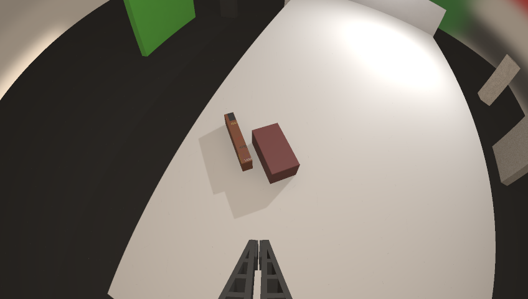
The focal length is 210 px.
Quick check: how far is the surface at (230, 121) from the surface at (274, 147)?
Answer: about 5 inches
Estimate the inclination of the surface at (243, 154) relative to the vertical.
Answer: about 89°
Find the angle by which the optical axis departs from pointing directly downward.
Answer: about 31°
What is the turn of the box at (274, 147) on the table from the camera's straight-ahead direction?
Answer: about 26°
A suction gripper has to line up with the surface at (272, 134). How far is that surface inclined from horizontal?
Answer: about 0°
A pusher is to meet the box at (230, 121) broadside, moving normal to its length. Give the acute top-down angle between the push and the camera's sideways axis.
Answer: about 25°
